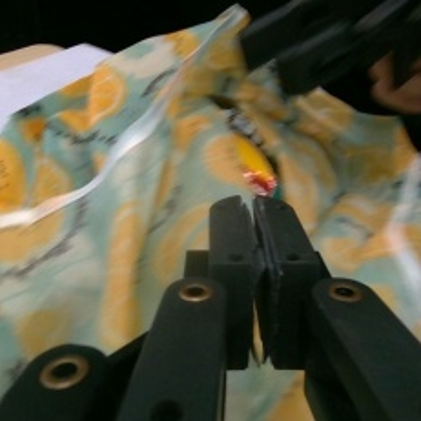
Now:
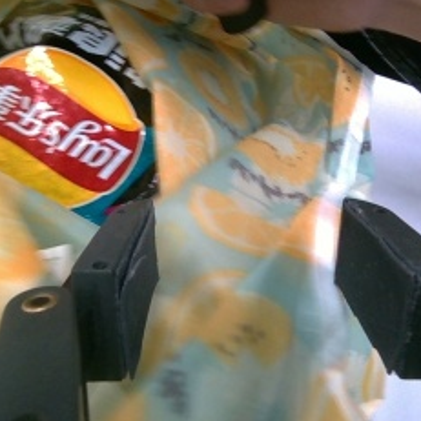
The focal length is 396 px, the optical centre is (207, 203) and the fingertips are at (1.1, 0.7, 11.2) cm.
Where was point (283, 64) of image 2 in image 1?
[354, 154]
